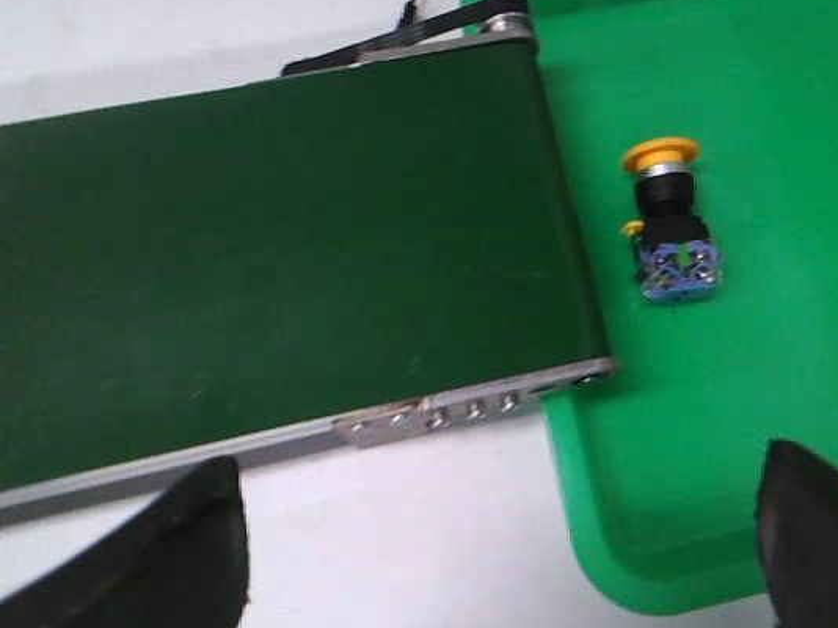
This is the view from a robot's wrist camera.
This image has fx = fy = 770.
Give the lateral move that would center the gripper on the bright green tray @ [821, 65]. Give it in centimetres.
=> 17.3 right
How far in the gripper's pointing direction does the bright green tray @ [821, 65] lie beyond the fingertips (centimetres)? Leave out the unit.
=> 35.0
